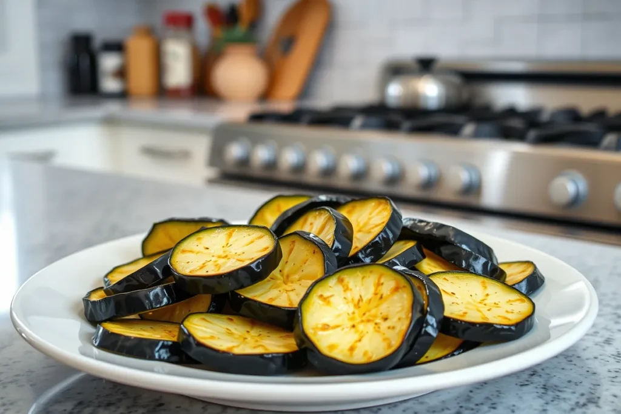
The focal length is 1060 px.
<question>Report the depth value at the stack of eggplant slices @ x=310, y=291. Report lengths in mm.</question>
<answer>The stack of eggplant slices @ x=310, y=291 appears at a camera distance of 514mm.</answer>
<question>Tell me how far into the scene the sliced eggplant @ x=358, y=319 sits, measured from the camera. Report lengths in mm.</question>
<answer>Relative to the camera, the sliced eggplant @ x=358, y=319 sits at a depth of 509mm.</answer>
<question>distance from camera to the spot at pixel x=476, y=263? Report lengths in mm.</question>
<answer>The depth of the spot at pixel x=476, y=263 is 565mm.</answer>
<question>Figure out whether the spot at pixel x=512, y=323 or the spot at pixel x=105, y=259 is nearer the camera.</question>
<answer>Between the spot at pixel x=105, y=259 and the spot at pixel x=512, y=323, the one that comes first in depth is the spot at pixel x=512, y=323.</answer>
